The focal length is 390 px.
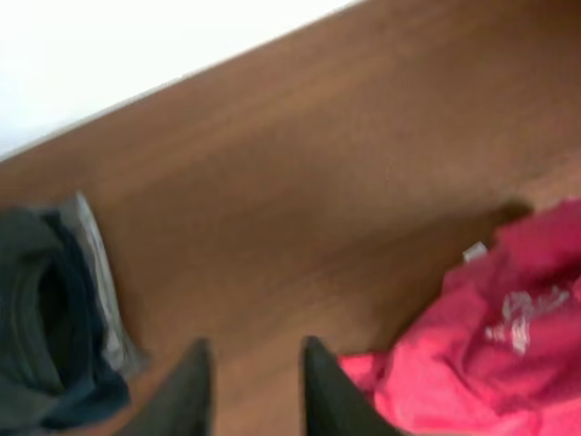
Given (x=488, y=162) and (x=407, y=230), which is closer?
(x=407, y=230)

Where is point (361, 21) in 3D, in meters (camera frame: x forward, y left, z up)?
(0.702, -0.124, 0.347)

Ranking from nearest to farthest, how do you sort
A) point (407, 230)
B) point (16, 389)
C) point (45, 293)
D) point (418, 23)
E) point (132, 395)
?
1. point (16, 389)
2. point (45, 293)
3. point (132, 395)
4. point (407, 230)
5. point (418, 23)

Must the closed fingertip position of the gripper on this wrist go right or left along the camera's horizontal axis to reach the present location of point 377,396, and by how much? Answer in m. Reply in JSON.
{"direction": "right", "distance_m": 0.109}

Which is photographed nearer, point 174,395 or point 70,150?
point 174,395

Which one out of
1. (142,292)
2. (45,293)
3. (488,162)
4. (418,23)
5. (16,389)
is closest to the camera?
(16,389)

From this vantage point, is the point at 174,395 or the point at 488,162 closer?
the point at 174,395

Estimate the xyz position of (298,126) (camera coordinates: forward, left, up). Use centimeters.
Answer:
(61.9, -1.1, 14.3)

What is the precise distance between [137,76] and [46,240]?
28.4cm

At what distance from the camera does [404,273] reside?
0.55 m

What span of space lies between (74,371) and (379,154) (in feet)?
1.62

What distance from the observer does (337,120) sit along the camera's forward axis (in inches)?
24.73

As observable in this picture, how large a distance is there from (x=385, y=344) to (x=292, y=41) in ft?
1.67

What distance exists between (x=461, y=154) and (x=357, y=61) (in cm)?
22.9

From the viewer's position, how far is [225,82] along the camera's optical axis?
639 mm

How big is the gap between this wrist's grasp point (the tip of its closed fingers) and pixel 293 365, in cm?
43.0

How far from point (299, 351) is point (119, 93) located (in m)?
0.46

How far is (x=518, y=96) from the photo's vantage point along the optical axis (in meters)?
0.67

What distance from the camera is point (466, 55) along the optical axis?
690 millimetres

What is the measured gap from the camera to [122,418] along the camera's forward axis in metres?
0.46

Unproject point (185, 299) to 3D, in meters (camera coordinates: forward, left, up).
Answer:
(0.515, 0.140, -0.109)

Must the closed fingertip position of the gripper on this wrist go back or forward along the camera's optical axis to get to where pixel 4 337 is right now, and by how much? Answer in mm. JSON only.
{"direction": "forward", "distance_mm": 261}

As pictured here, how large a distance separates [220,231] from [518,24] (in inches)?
25.19

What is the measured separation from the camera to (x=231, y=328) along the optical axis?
1.662 ft

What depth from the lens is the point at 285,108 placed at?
0.63 m

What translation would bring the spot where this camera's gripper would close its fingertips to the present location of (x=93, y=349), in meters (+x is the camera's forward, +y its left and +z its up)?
(0.337, 0.217, -0.117)

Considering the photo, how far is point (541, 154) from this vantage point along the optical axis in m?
0.63
